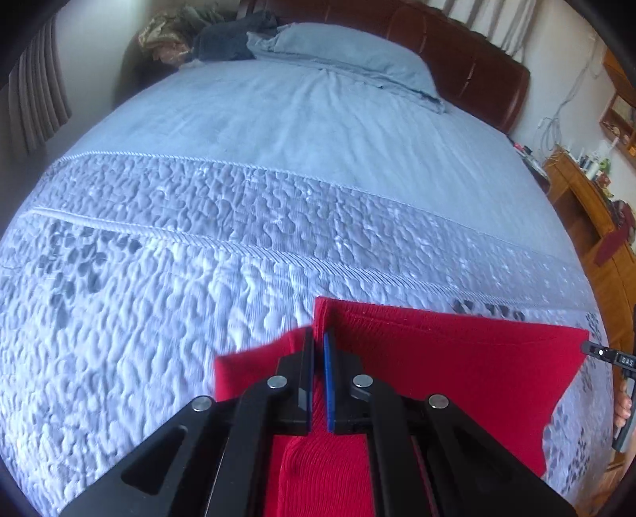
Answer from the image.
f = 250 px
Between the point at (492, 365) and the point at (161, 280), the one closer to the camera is the point at (492, 365).
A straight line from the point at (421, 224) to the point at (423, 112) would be 64.2 centimeters long.
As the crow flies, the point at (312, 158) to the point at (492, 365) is 39.5 centimeters.
